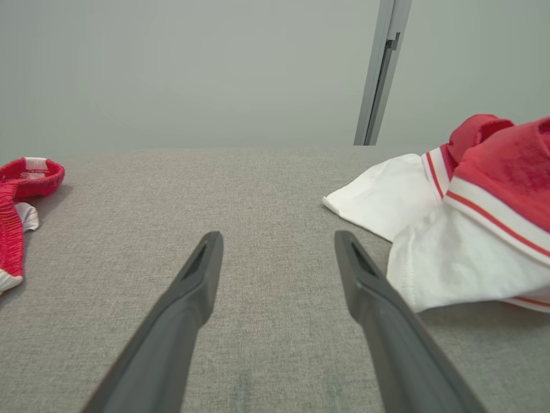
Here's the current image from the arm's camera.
Operator: In this picture, how far from the camera is point (x=373, y=179), in cm? Reply in plain English.
Robot: That's 30.3 centimeters.
Operator: Could you estimate how far point (x=117, y=258) is from the camera, in cm? Reply in plain English.
Robot: About 22.1 centimeters.
Operator: Measure how far point (x=480, y=26) and point (x=265, y=186) are from each other. [cm] Reply in plain English.
Robot: Approximately 67.8 centimeters.
Operator: Not the pixel distance, the real one: how far is point (x=117, y=258) from point (x=9, y=244), in cm? Reply in plain English.
Robot: It's about 9.5 centimeters.
Operator: What's the depth of point (x=263, y=322) in this frame, in cm? Reply in plain English.
Robot: Somewhere near 17.7 centimeters.
Operator: Taking point (x=62, y=172) as the closer one, how much farther is point (x=480, y=26), in cm? Reply in plain English.
Robot: Point (x=480, y=26) is 31.0 centimeters farther back.
